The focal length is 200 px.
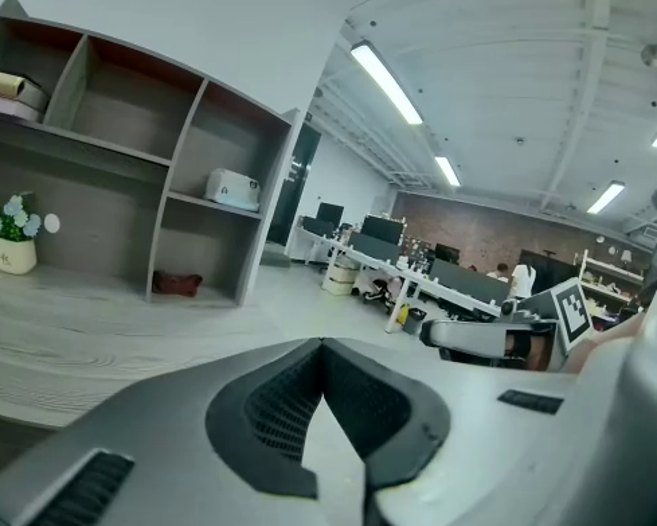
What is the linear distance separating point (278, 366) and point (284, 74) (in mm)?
805

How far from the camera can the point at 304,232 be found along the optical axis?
3624 millimetres

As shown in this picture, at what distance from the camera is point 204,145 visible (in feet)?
1.500

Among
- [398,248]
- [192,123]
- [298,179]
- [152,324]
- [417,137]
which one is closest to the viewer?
[152,324]

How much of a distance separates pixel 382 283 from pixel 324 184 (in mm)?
2190

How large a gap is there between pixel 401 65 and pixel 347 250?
2.457 meters

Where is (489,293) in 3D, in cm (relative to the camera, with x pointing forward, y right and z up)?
(176.0, 162.1, -36.1)

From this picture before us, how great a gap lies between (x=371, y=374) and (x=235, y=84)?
0.732m

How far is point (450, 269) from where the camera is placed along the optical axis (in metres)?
2.019

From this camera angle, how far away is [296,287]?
304.3 centimetres

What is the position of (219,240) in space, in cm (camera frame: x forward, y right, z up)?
(59.5, -34.6, 6.6)

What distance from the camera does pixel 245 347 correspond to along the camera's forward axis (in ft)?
1.427

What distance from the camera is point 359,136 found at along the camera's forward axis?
3.433 m

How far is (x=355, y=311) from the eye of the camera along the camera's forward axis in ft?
9.304

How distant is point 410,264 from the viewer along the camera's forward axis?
2483mm

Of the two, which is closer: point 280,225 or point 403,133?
point 403,133

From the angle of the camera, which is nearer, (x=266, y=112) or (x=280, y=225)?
(x=266, y=112)

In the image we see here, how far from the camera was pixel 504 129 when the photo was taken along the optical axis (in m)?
1.853

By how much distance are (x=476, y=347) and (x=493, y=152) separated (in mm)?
3891

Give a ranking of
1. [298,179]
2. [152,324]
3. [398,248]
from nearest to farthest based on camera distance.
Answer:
1. [152,324]
2. [398,248]
3. [298,179]

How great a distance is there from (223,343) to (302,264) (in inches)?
153.16

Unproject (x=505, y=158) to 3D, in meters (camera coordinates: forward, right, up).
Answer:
(2.442, 2.983, 1.627)

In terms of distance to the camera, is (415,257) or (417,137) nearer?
(415,257)
